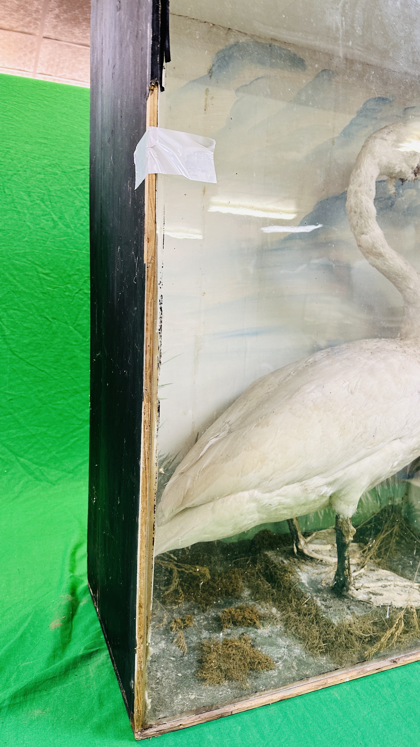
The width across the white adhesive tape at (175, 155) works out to 52 millimeters.
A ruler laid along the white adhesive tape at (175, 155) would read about 95 millimeters.
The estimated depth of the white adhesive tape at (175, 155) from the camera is 799 millimeters.
